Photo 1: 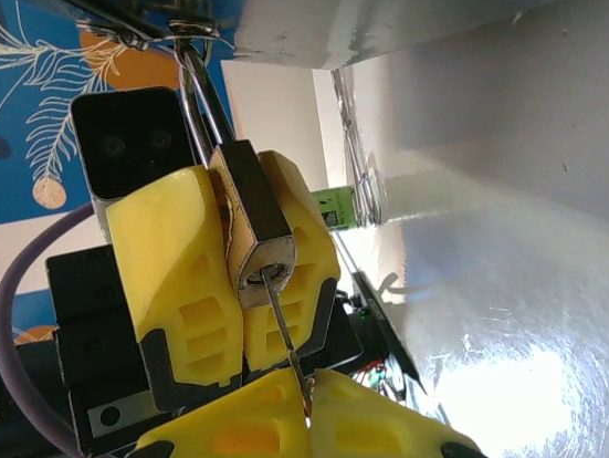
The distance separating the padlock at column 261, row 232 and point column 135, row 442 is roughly 0.10 metres.
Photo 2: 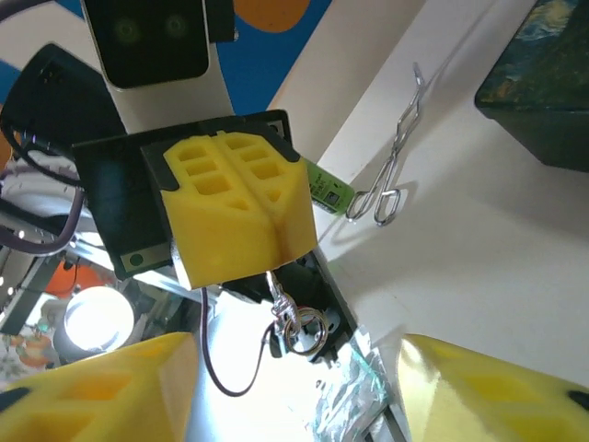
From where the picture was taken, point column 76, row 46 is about 0.60 metres away.
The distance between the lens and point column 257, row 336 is 0.59 metres.
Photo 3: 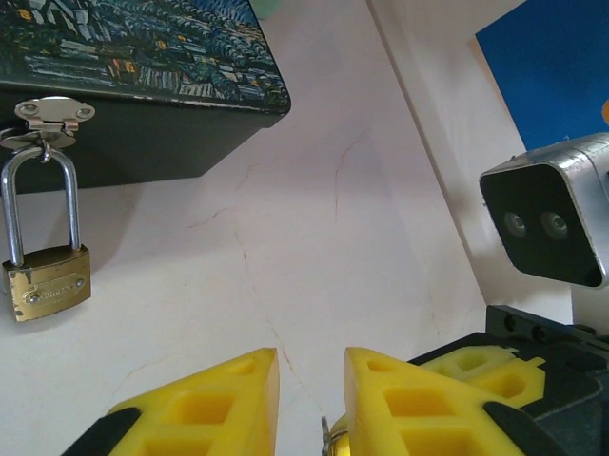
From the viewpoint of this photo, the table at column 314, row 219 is 0.33 metres away.
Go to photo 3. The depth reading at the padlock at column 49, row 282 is 0.15 metres.
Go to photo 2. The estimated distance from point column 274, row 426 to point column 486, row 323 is 0.29 metres.
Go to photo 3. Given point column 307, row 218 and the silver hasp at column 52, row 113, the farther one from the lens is point column 307, row 218.
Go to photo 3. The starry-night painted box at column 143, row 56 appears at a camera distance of 0.14 metres.
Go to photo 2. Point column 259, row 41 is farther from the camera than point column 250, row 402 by 0.13 metres.
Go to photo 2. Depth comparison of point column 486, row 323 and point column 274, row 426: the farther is point column 274, row 426.
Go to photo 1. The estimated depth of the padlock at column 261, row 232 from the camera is 0.08 metres.
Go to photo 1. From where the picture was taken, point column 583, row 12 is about 0.11 metres away.
